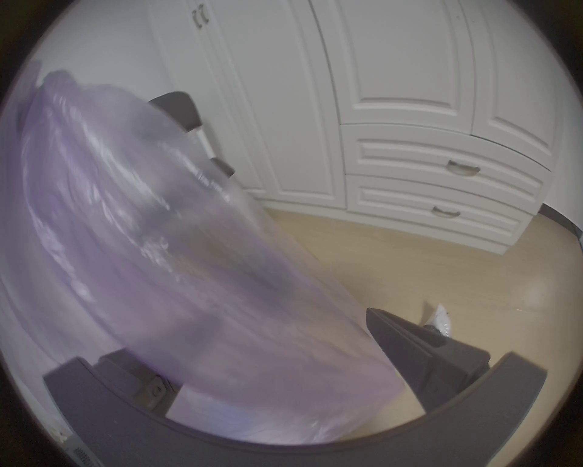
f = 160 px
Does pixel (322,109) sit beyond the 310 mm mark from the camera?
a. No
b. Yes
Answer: b
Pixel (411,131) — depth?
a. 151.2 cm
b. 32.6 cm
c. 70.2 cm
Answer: b
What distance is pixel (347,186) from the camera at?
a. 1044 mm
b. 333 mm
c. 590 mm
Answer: c
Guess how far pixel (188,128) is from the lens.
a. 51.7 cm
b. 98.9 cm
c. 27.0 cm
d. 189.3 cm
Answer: a
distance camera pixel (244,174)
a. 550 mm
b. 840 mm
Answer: b
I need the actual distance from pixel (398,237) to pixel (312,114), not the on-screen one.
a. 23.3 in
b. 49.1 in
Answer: a
